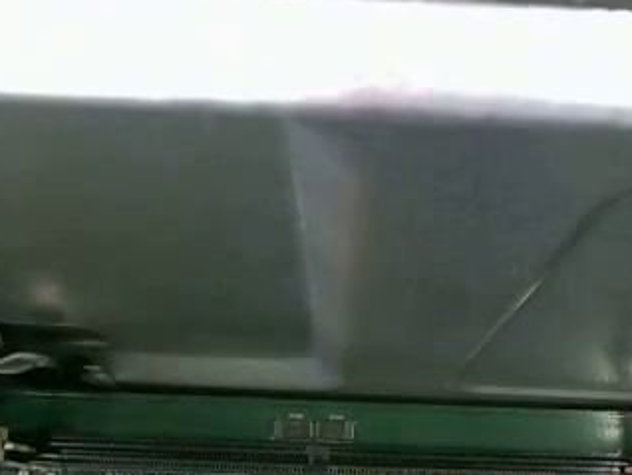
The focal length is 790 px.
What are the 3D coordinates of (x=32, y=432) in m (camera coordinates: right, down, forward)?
(-0.060, 0.042, 0.172)

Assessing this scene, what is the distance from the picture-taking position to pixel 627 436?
16.1cm

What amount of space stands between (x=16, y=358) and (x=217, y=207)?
0.290ft

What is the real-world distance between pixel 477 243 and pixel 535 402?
10.0 centimetres

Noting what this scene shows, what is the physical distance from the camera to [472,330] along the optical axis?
0.114 meters

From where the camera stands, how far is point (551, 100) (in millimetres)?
32

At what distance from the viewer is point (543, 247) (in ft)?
0.264

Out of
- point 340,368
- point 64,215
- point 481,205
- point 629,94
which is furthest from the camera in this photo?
point 340,368

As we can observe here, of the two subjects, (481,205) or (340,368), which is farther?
(340,368)

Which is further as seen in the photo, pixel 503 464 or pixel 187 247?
pixel 503 464

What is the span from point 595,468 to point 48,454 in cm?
11.7

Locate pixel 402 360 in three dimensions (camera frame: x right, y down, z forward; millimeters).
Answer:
(15, 22, 136)

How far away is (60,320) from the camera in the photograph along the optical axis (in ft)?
0.462

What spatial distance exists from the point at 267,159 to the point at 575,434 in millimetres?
120

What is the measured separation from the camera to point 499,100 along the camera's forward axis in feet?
0.105

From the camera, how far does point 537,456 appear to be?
16.3cm

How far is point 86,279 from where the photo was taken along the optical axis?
11.7 cm

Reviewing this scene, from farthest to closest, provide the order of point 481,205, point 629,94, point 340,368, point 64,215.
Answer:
point 340,368
point 64,215
point 481,205
point 629,94

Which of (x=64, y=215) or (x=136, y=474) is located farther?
(x=136, y=474)

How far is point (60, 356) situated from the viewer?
6.33 inches

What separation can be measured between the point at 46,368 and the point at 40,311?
38 mm

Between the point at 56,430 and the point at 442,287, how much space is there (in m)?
0.111

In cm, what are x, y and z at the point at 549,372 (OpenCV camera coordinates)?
(4.4, 2.5, 14.2)
